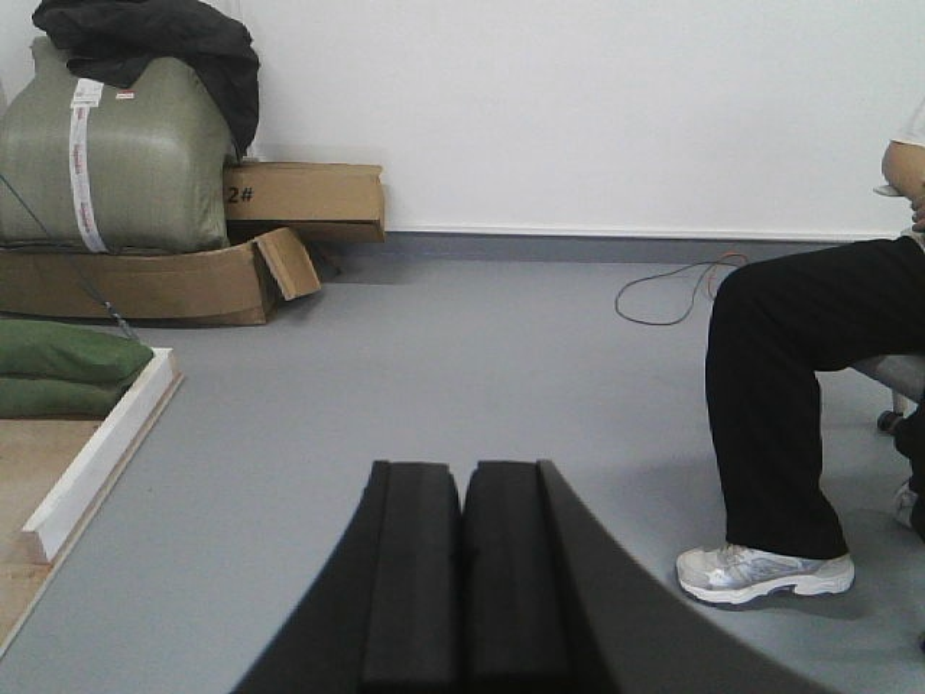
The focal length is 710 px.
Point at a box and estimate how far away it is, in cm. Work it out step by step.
Pixel: (325, 201)
Opposite edges: (303, 237), (305, 164)
Span in the image = sqrt((305 - 303)^2 + (237 - 164)^2) = 73 px
Physical span ≈ 24.5 cm
Depth = focal length * physical span / span in the image = 710 * 24.5 / 73 = 238.3 cm
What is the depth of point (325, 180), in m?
2.230
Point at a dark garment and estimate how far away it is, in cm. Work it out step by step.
Pixel: (795, 317)
Opposite edges: (815, 252), (815, 557)
Span in the image = 557 - 252 = 305 px
Physical span ≈ 50.5 cm
Depth = focal length * physical span / span in the image = 710 * 50.5 / 305 = 117.6 cm
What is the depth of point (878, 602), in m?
1.254
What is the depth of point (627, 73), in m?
2.282
